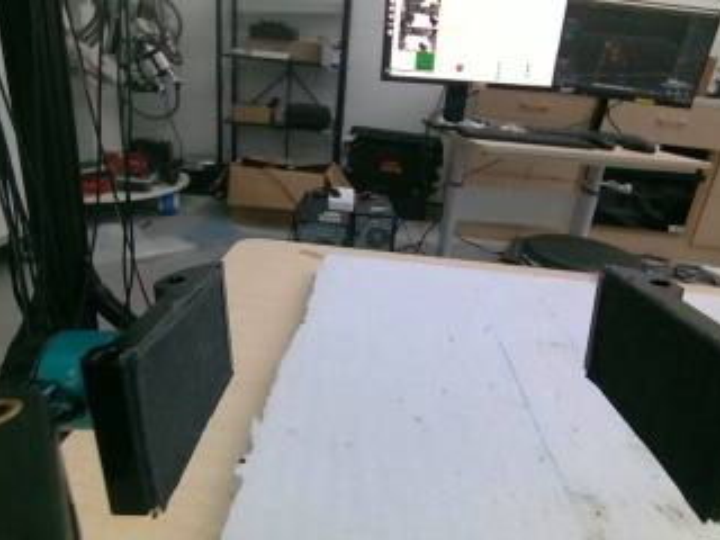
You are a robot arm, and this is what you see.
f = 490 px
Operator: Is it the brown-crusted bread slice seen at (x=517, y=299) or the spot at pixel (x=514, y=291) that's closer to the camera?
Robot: Brown-crusted bread slice not visible.
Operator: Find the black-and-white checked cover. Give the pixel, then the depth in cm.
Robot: Black-and-white checked cover not found.
